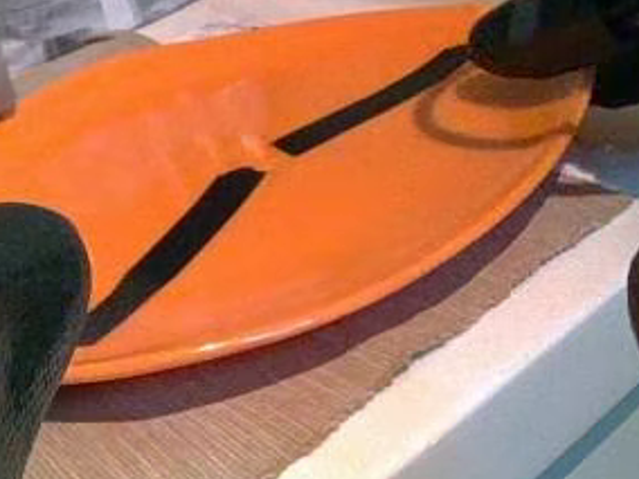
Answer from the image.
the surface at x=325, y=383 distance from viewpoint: 20.9 centimetres
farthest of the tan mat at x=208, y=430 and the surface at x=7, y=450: The tan mat at x=208, y=430
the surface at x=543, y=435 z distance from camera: 21.7 centimetres
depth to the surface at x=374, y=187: 26.9 centimetres
